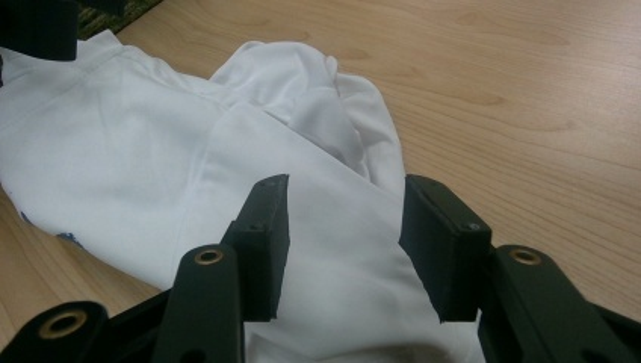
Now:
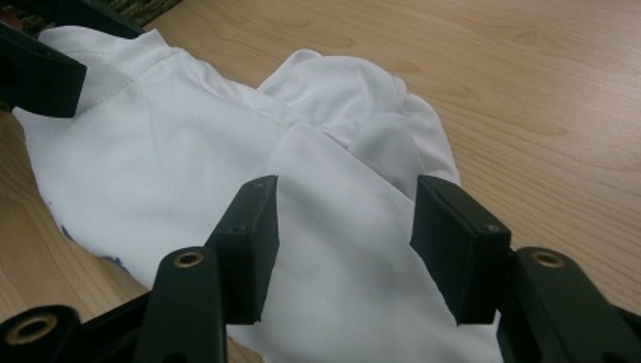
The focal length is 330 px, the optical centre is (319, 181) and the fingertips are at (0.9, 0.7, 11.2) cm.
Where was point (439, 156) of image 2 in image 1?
[377, 127]
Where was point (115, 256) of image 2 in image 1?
[69, 232]
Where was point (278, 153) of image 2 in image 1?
[217, 129]
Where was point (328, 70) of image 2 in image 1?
[269, 55]
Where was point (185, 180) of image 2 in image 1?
[130, 158]
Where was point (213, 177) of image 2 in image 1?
[160, 156]
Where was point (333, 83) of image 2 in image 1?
[273, 67]
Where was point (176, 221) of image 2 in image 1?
[125, 198]
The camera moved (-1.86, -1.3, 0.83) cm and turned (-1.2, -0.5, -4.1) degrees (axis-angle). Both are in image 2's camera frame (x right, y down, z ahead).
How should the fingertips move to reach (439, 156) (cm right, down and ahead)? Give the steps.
Same point in image 1: (377, 127)
Lens distortion: small
With the camera's turn undone = (377, 127) rotated by (1.2, 0.5, 4.1) degrees = (384, 124)
Parallax in x = 384 - 439 = -55 px
Pixels from centre = 384 - 319 = 65 px
Depth = (focal length * move right - pixels from centre * move ahead) / parallax = (330 * (-1.86) - 65 * 0.83) / (-55) = (-613.8 - 53.95) / (-55) = -667.75 / (-55) = 12.1 cm
Right of the camera = (x - centre x) * depth / focal length = (439 - 319) * 12.1 / 330 = 4.4 cm
Down from the camera = (y - centre y) * depth / focal length = (156 - 181) * 12.1 / 330 = -0.9 cm
From the fingertips = (right, down, depth) - fingertips = (4.4, -0.9, 12.1) - (0.9, 0.7, 11.2) = (3.5, -1.6, 0.9) cm
If I closed now, would that point be between the fingertips? maybe
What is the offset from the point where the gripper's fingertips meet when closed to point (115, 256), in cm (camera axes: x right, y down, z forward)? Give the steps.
Same point in image 1: (69, 232)
Lens distortion: small
With the camera's turn undone = (69, 232) rotated by (1.2, 0.5, 4.1) degrees = (71, 207)
Parallax in y = 207 - 256 = -49 px
Pixels from centre = 207 - 181 = 26 px
Depth = (focal length * move down - pixels from centre * move ahead) / parallax = (330 * (-1.3) - 26 * 0.83) / (-49) = (-429 - 21.58) / (-49) = -450.58 / (-49) = 9.2 cm
Right of the camera = (x - centre x) * depth / focal length = (115 - 319) * 9.2 / 330 = -5.7 cm
Down from the camera = (y - centre y) * depth / focal length = (256 - 181) * 9.2 / 330 = 2.1 cm
From the fingertips = (right, down, depth) - fingertips = (-5.7, 2.1, 9.2) - (0.9, 0.7, 11.2) = (-6.6, 1.4, -2.0) cm
If I closed now, would that point be between the fingertips? no
